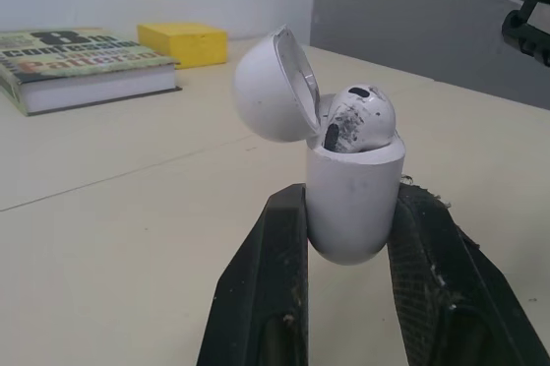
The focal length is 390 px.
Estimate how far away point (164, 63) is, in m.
0.468
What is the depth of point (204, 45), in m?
0.581
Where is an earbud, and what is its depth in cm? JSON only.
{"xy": [361, 114], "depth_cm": 7.5}
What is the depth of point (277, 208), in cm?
7.9
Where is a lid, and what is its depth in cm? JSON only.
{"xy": [274, 91], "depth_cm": 7.3}
